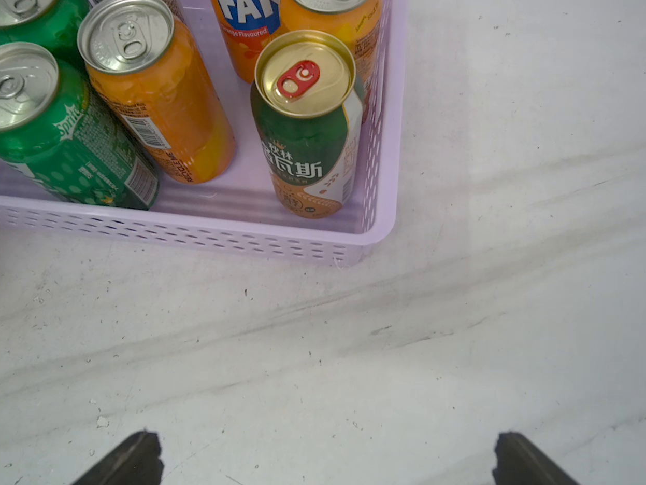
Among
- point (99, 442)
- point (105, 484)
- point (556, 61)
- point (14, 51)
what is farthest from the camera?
point (556, 61)

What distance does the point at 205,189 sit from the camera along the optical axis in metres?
0.30

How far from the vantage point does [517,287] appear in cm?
26.6

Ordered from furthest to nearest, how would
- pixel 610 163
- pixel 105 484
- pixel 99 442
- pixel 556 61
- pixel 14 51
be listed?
pixel 556 61, pixel 610 163, pixel 99 442, pixel 14 51, pixel 105 484

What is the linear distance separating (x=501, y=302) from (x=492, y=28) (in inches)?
9.97

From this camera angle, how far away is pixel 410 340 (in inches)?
10.09

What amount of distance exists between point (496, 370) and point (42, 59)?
0.34 m

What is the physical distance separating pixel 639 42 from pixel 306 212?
361 millimetres

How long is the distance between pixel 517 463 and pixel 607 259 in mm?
251

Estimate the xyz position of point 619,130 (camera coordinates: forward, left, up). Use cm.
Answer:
(30.7, -26.4, 9.2)

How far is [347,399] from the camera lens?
9.65 inches

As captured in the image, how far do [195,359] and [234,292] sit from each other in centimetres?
5.3

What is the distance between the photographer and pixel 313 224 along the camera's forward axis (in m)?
0.28

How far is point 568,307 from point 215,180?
297mm

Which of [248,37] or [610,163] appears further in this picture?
[610,163]

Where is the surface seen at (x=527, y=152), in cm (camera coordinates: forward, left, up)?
(30.2, -17.8, 7.2)

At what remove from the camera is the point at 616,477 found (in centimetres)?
22.5

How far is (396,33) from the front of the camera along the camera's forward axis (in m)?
0.24

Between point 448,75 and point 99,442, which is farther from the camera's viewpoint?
point 448,75

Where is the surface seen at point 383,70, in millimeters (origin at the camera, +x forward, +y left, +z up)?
(260, -44, 118)

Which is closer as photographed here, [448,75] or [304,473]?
[304,473]

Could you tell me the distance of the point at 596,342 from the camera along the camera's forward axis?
252 mm

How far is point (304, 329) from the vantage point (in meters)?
0.26
